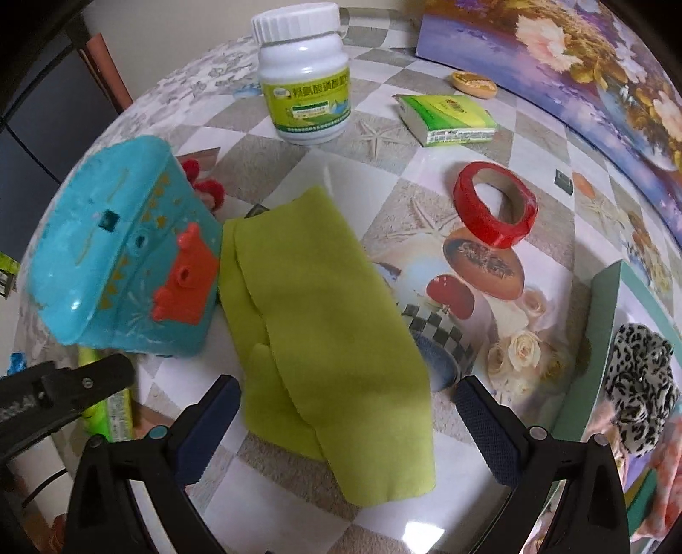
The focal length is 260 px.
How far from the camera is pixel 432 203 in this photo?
0.462ft

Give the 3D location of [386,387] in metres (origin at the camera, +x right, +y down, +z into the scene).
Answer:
(0.017, 0.037, 0.107)

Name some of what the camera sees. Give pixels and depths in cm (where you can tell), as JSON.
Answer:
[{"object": "case", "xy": [115, 252]}, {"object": "bottle", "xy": [305, 81], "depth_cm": 10.8}, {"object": "leopard-print scrunchie", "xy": [640, 379]}, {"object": "green-rimmed tray", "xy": [601, 324]}, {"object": "yellow-green cloth", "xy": [324, 324], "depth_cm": 11.7}]

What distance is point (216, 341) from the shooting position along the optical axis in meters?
0.123

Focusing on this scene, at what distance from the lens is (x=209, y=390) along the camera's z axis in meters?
0.086

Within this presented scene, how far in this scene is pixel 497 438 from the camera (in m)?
0.067

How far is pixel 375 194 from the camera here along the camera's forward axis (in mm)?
144

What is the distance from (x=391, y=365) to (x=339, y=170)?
0.396 ft

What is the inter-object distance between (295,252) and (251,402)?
77 millimetres

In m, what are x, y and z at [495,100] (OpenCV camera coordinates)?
(0.157, -0.209, 0.180)

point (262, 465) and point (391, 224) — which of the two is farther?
point (391, 224)

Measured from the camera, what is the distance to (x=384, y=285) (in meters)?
0.123

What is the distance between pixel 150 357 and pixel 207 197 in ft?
0.322

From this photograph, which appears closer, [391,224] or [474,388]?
[474,388]

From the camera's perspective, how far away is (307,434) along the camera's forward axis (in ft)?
0.348

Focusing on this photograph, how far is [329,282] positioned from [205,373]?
8.0 centimetres

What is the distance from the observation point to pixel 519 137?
16.1 centimetres
